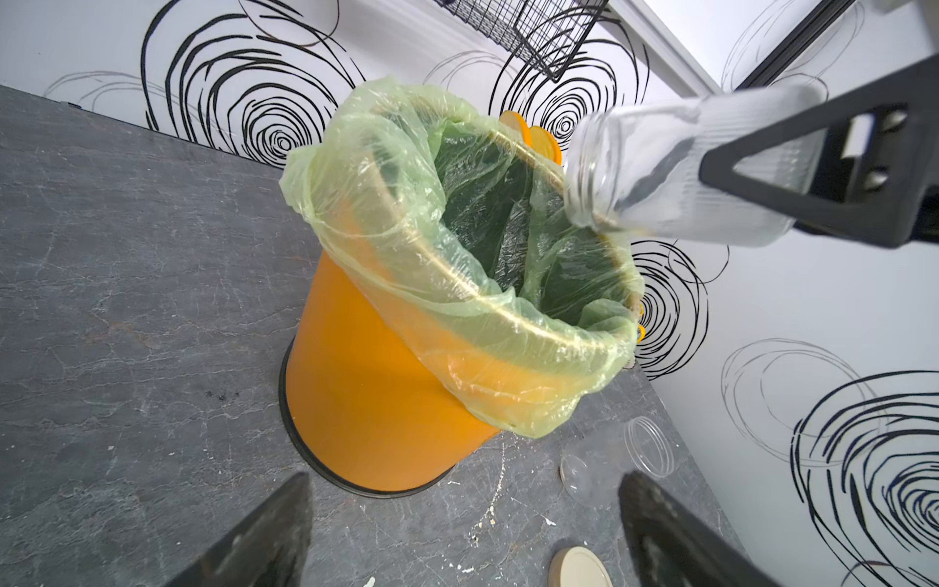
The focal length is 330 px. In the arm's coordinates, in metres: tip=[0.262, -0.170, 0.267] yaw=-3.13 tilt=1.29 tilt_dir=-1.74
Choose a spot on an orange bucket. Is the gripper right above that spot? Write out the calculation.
Orange bucket: pixel (379, 429)
Spot straight below the gripper: (292, 581)
Error right in the image: about 0.015 m
Error up in the image: about 0.074 m
Image right, in the arm's axes = (cos(yaw), sin(yaw)) = (cos(-3.13), sin(-3.13)) = (-1.000, -0.012)
Image up, in the arm's axes = (-sin(yaw), cos(yaw)) = (0.012, -1.000)
Move = error right * image right + error up * image up = 0.015 * (-1.000, -0.012) + 0.074 * (0.012, -1.000) = (-0.014, -0.074) m
New position = tip + move = (0.262, -0.170) + (-0.014, -0.074) = (0.248, -0.244) m
Distance to move = sqrt((-0.014)^2 + (-0.074)^2) = 0.075 m
Lined up (within 0.02 m)? 0.075 >= 0.02, so no
